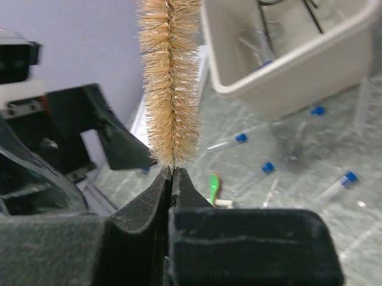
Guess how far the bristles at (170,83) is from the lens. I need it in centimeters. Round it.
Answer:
Roughly 12 cm from the viewpoint.
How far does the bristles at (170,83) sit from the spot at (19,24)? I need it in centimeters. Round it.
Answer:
Somewhere around 63 cm.
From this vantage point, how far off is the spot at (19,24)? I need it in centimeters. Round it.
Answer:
Maybe 56 cm.
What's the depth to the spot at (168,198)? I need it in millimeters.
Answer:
Depth: 105 mm.
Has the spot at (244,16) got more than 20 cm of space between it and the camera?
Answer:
Yes.
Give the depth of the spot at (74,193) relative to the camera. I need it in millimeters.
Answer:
Close to 187 mm.
